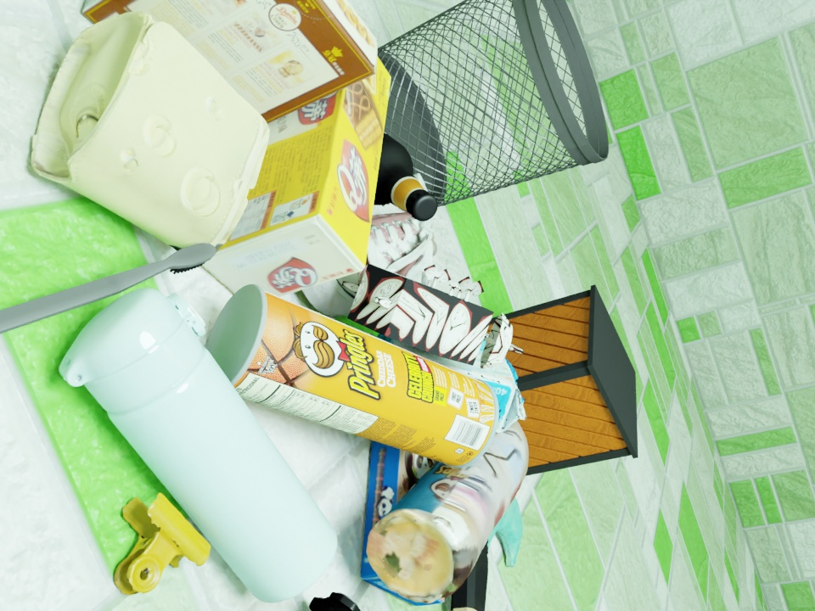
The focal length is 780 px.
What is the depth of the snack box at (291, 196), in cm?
61.7
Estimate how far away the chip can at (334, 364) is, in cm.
57.3
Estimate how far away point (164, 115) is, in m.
0.453
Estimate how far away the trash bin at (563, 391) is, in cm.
89.7
